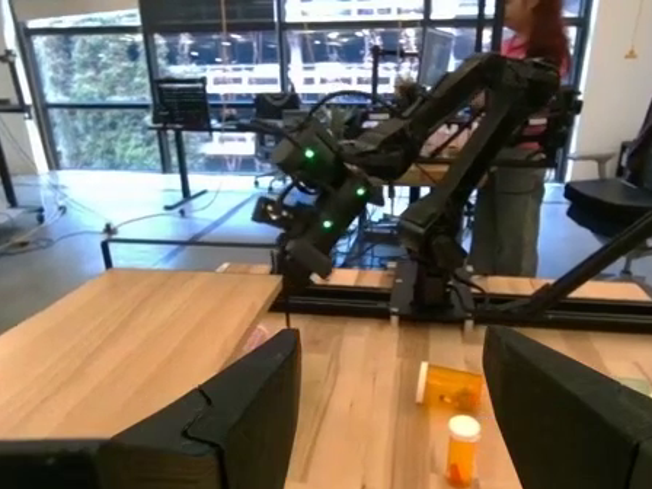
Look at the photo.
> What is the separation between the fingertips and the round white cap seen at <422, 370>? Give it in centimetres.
42.9
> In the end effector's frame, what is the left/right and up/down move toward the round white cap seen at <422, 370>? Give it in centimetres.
7.1 right, 23.1 down
